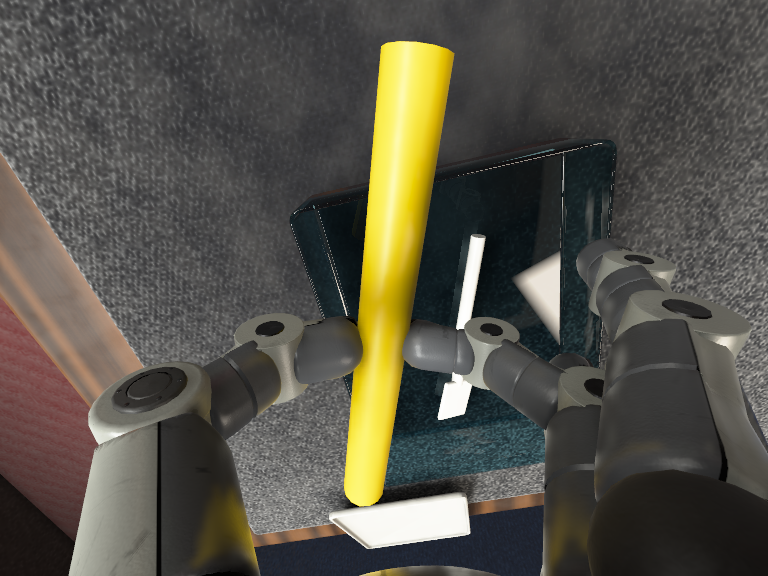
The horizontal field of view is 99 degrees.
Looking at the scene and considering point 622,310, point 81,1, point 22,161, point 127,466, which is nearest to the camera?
point 127,466

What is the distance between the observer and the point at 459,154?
267 mm

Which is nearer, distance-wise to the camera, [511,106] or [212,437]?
[212,437]

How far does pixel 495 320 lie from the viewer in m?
0.137

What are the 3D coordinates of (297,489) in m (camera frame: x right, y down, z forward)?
(-0.117, 0.272, 0.443)

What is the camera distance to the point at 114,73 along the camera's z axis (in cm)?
24.0

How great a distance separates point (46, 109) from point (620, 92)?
0.436 metres

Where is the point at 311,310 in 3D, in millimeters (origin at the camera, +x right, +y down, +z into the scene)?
(-72, 22, 326)

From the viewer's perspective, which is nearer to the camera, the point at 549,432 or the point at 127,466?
the point at 127,466

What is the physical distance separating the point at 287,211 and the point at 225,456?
23.3 cm

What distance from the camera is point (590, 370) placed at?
107 millimetres

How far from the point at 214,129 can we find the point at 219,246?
0.097 metres

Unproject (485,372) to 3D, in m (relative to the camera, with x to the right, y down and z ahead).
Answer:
(0.038, 0.031, 0.122)

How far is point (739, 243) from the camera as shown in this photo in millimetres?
303

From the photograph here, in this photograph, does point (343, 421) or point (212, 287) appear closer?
point (212, 287)

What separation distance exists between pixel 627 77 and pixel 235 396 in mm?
331

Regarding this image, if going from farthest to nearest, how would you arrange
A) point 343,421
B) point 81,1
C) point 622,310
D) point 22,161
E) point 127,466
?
1. point 343,421
2. point 22,161
3. point 81,1
4. point 622,310
5. point 127,466

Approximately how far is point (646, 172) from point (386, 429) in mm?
299

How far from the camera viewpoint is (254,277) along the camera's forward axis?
12.21 inches

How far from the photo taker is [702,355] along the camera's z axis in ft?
0.217

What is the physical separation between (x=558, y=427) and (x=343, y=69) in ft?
0.856

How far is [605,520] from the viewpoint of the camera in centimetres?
4.3

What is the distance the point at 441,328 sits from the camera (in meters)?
0.132
